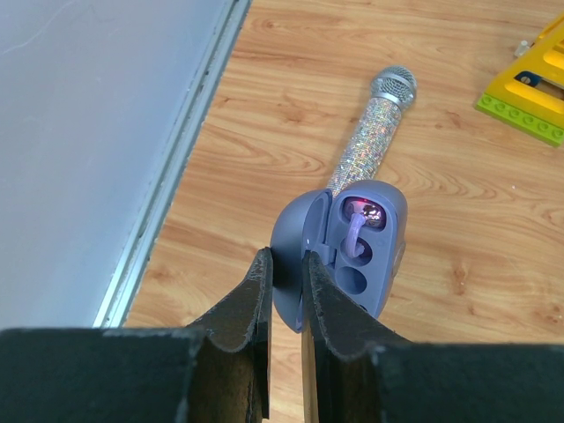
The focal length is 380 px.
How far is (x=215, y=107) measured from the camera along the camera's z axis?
0.479 meters

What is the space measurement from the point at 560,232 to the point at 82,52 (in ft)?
1.625

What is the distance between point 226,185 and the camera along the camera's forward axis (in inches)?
17.47

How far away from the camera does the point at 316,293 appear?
99 millimetres

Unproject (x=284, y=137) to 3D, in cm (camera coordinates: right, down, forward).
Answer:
(0.3, -8.7, 45.2)

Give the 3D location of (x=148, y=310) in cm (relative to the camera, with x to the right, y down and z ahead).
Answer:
(-14.3, 10.7, 41.1)

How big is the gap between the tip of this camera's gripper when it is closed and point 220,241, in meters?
0.284

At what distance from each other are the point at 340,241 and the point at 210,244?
0.298m

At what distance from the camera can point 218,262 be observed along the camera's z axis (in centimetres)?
41.6

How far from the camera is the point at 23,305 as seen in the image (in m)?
0.359

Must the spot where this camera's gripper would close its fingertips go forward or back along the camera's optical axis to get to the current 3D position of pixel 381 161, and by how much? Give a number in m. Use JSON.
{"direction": "forward", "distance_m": 0.255}

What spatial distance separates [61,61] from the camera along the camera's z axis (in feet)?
1.106

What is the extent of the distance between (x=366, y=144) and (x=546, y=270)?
218 millimetres

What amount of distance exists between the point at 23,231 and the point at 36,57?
14.8cm

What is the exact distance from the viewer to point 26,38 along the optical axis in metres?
0.303

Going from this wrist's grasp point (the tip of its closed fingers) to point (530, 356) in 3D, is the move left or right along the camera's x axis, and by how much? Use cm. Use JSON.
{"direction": "right", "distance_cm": 1.9}

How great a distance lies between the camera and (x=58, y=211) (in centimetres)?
37.2

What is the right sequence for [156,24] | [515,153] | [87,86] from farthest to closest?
[156,24] > [515,153] > [87,86]

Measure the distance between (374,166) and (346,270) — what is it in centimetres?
26.5

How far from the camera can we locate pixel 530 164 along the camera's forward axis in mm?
399

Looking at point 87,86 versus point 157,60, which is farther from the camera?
point 157,60

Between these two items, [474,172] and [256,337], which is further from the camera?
[474,172]

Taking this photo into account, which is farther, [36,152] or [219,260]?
[219,260]

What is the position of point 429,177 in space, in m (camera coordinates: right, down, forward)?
(0.161, -0.037, 0.411)

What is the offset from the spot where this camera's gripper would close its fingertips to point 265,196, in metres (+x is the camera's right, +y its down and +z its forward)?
(-0.021, -0.036, 0.283)

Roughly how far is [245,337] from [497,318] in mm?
367

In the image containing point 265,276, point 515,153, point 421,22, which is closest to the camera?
point 265,276
